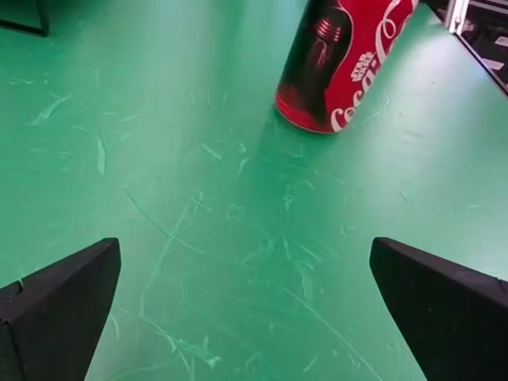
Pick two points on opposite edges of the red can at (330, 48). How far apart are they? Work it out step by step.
Real span ≈ 6.5 cm
Opposite edges: (297, 29), (376, 74)
Span in pixels = √((376 - 297)² + (74 - 29)²) = 91 px
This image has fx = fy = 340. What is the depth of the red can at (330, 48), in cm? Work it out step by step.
Distance = focal length · real span / span in pixels = 340 · 6.5 / 91 = 24.3 cm
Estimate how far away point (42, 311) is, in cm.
6.6
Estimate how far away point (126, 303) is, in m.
0.163
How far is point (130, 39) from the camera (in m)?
0.340
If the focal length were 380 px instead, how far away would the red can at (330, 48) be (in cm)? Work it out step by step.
Distance = focal length · real span / span in pixels = 380 · 6.5 / 91 = 27.1 cm
